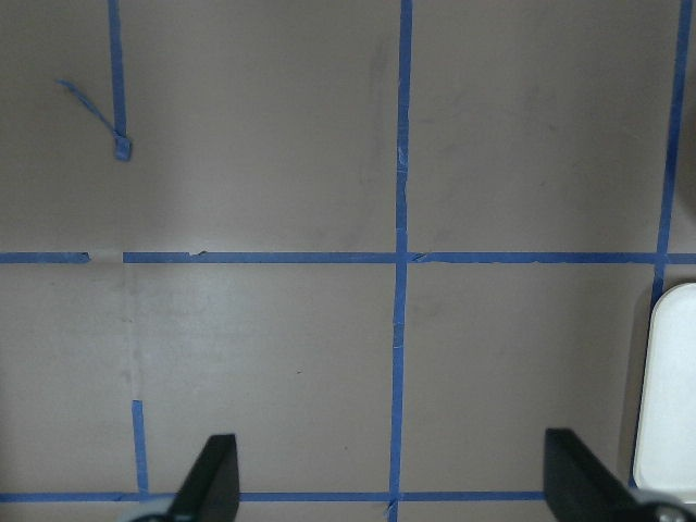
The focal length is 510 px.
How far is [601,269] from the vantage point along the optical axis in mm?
463

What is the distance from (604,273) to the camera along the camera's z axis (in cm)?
46.4

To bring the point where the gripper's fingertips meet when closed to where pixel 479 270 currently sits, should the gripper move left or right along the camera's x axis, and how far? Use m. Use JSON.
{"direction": "right", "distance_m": 0.106}

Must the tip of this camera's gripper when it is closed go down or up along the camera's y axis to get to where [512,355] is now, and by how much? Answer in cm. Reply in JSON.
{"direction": "down", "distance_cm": 3.1}

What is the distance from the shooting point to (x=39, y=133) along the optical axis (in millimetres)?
433

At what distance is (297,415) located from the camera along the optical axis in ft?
1.586

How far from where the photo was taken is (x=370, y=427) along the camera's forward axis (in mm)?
487

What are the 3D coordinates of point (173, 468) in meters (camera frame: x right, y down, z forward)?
(-0.172, 0.201, 0.490)

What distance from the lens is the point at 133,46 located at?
423 mm

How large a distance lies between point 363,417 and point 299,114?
28.5 centimetres

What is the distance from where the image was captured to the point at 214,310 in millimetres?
463

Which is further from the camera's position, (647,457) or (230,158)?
(647,457)

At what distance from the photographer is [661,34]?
42.7 cm

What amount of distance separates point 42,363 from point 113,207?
0.165 meters

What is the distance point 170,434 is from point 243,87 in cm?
32.9

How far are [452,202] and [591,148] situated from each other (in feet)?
0.424

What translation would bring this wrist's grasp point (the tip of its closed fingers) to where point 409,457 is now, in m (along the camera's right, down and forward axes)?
(0.046, 0.134, 0.333)

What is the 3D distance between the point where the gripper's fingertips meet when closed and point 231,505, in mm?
50

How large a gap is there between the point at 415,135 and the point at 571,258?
18.1 centimetres

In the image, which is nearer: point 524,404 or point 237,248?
point 237,248

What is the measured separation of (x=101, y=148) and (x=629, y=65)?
459 millimetres

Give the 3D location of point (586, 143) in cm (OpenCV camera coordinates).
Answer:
(20.7, -10.3, 44.3)

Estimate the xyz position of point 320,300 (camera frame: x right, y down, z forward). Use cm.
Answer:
(-2.8, 3.6, 46.4)

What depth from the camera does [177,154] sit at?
43.8cm

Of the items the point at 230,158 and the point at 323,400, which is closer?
the point at 230,158
